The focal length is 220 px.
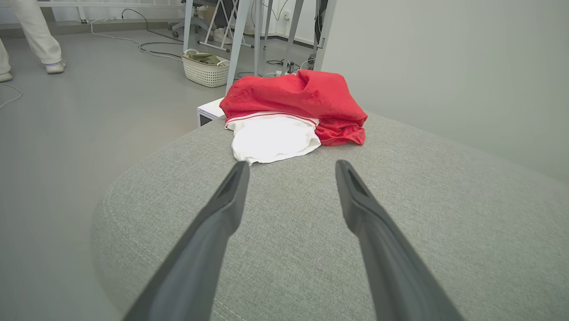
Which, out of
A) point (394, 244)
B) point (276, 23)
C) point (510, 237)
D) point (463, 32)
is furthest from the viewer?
point (276, 23)

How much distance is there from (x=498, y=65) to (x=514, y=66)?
0.033 meters

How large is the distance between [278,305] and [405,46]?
2.342 ft

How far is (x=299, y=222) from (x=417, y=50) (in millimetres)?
635

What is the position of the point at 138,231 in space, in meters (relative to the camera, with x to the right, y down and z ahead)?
(-0.157, 0.077, 0.234)

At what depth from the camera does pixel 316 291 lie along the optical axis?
19.8 cm

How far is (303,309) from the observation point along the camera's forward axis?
7.46 inches

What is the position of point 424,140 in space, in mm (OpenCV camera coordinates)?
(267, -38, 412)

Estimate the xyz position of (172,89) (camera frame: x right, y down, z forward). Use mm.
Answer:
(-687, -439, 1318)

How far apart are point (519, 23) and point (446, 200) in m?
0.530

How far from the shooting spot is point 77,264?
0.510m

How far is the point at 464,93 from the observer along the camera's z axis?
23.14 inches

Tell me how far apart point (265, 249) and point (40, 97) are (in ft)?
5.074

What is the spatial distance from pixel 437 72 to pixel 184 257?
762 millimetres

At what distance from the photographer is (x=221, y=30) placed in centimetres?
224.4

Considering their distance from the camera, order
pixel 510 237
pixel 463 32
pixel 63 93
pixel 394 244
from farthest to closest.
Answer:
pixel 63 93 → pixel 463 32 → pixel 510 237 → pixel 394 244

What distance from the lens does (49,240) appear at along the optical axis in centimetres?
53.8

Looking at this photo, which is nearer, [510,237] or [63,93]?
[510,237]

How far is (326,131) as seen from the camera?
35.2 cm

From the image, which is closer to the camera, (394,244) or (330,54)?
(394,244)

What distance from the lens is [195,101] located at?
4.004ft

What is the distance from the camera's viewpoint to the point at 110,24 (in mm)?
2118

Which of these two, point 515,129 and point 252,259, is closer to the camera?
point 252,259
